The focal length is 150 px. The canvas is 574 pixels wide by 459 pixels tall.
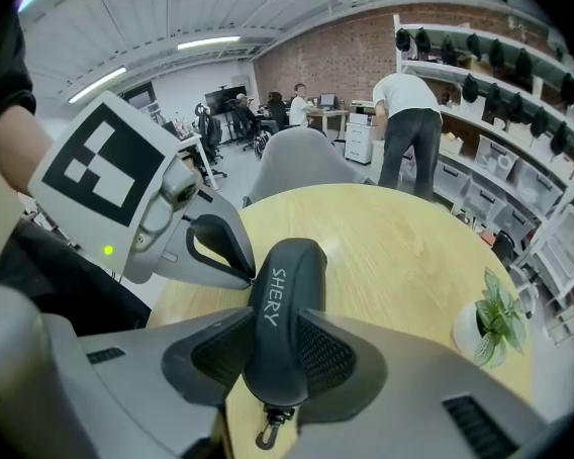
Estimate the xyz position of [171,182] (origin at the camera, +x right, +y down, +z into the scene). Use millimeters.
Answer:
(-81, -34, 89)

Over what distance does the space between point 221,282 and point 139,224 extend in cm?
8.8

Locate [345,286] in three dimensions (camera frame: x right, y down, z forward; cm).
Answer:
(7.1, 6.9, 17.4)

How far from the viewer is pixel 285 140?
600mm

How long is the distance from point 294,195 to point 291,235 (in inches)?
4.74

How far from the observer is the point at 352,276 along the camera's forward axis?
7.20 inches

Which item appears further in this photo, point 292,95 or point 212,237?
point 292,95

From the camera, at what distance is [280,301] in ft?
0.37

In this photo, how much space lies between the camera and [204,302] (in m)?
0.17

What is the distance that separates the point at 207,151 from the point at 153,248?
249.7cm

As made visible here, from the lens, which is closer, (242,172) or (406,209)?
(406,209)

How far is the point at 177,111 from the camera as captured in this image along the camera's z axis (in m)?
3.33

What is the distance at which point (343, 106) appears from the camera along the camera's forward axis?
243.1cm

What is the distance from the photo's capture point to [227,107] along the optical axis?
3.83m

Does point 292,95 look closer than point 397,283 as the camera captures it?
No

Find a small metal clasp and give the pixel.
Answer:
[270, 435]

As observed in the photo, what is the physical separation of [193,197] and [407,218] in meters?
0.34

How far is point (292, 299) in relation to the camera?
0.11 m
